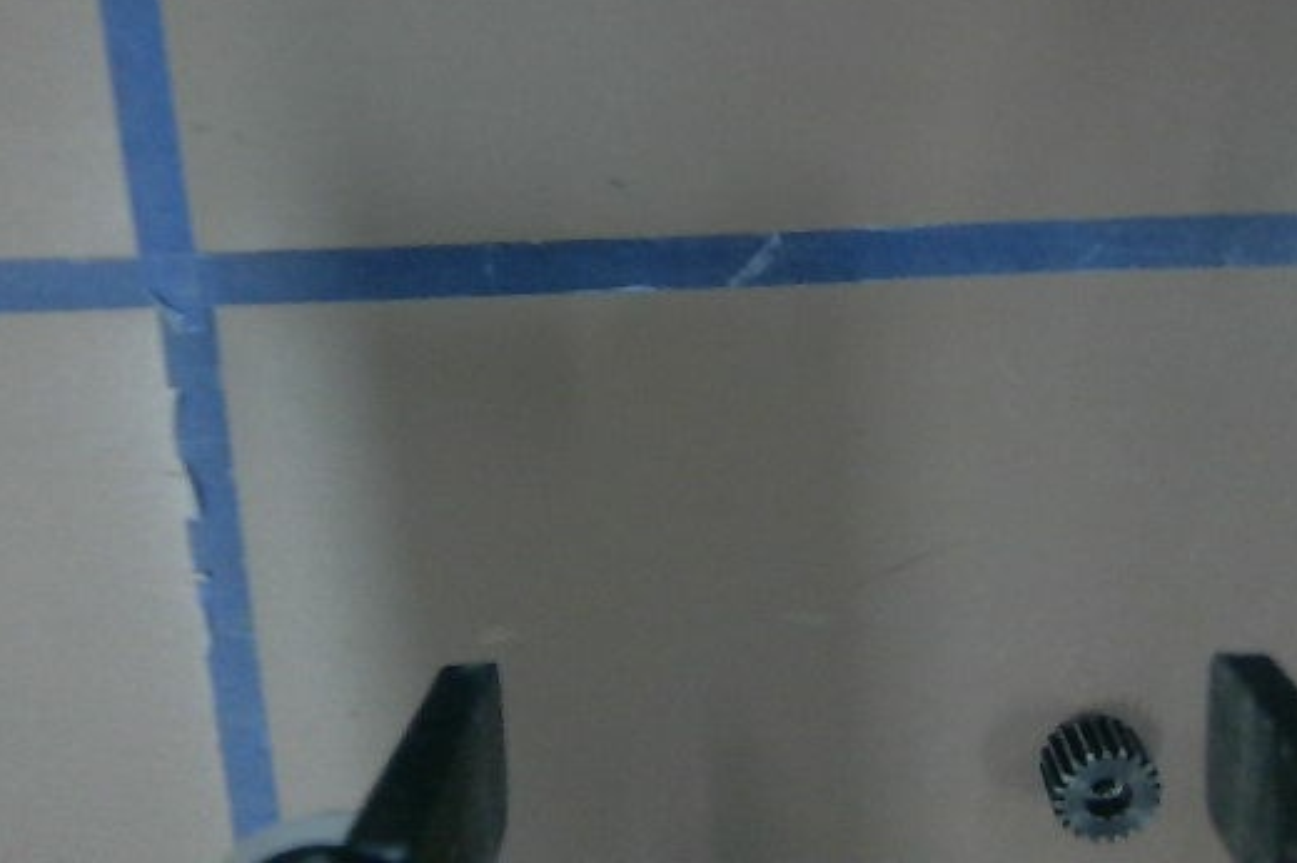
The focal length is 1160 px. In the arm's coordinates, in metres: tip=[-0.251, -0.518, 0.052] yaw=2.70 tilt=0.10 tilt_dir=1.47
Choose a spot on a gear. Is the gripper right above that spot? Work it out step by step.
Gear: at (1103, 781)
Going straight down, the gripper lands at: (813, 502)
Offset right in the image ≈ 0.058 m
Offset up in the image ≈ -0.060 m
Image right, in the arm's axes = (cos(yaw), sin(yaw)) = (cos(2.70), sin(2.70)) = (-0.904, 0.427)
Image up, in the arm's axes = (-sin(yaw), cos(yaw)) = (-0.427, -0.904)
Move = offset right × image right + offset up × image up = 0.058 × (-0.904, 0.427) + (-0.060) × (-0.427, -0.904) = (-0.027, 0.079) m
Goal = tip + move = (-0.251, -0.518) + (-0.027, 0.079) = (-0.278, -0.439) m
Length of the move = √((-0.027)² + 0.079²) = 0.083 m
Lined up (within 0.02 m)? 0.083 ≥ 0.02, so no
